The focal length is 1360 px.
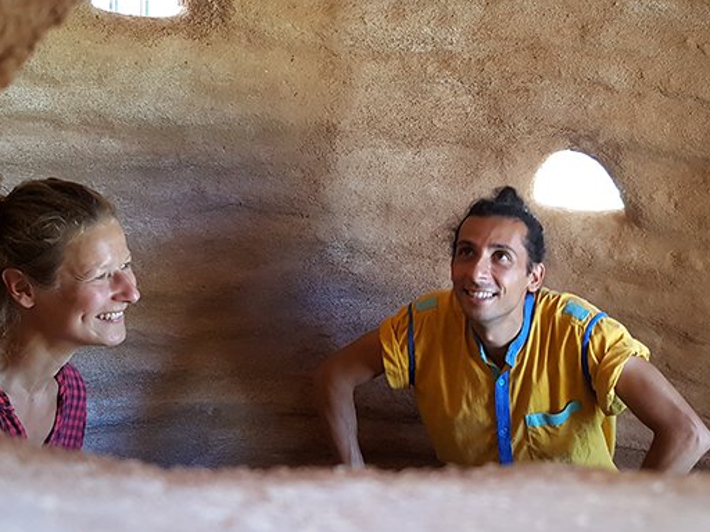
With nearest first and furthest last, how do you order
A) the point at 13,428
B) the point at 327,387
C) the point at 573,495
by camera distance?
the point at 573,495 < the point at 13,428 < the point at 327,387

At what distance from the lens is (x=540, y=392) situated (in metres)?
2.71

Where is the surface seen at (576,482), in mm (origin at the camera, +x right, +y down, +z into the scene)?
(216, 212, 1328)

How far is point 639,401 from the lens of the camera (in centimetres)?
258

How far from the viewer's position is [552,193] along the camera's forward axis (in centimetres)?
362

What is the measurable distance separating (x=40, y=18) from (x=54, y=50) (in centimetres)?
156

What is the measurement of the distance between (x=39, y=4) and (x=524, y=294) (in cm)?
133

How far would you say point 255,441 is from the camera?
371 centimetres

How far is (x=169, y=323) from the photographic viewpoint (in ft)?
11.7

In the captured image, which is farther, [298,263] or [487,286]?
[298,263]

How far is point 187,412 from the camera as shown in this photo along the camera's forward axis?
12.0 feet

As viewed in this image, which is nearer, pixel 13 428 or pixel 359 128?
pixel 13 428

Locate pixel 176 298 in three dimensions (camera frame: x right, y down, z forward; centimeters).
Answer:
(-46, 8, 356)

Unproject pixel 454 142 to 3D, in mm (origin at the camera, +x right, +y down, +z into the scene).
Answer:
(261, -327, 3563)

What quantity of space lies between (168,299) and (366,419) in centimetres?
62

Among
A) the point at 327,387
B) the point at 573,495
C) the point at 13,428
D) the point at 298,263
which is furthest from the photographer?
the point at 298,263

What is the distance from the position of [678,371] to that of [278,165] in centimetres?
116

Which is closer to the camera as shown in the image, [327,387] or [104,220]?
[104,220]

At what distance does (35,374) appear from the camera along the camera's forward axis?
8.03 ft

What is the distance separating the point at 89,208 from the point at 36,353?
10.8 inches

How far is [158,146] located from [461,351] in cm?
105

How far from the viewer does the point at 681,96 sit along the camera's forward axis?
10.8 feet

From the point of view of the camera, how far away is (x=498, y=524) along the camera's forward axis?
1.20 metres
